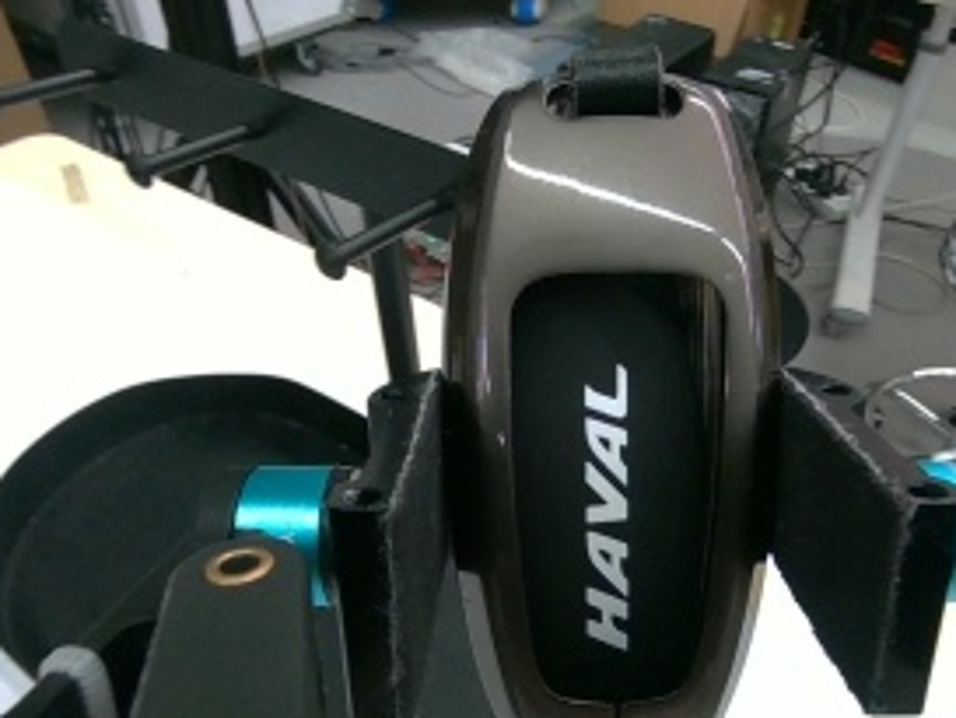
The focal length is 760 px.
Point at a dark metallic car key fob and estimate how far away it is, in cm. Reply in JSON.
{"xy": [614, 278], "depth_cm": 9.1}
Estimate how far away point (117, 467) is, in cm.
34.4
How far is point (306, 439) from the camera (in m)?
0.363
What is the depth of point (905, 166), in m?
2.242
